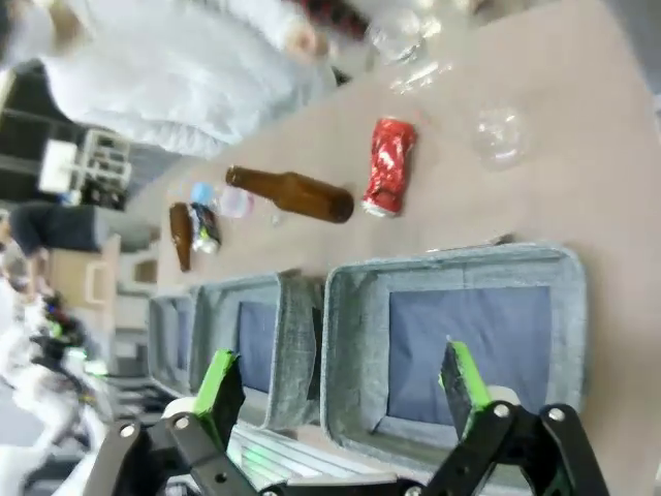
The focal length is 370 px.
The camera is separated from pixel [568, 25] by 33 centimeters.
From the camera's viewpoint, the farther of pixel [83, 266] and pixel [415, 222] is pixel [83, 266].
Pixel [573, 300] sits 27 centimeters from the camera.
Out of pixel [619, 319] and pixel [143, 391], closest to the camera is pixel [619, 319].
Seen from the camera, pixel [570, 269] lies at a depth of 27 centimeters.
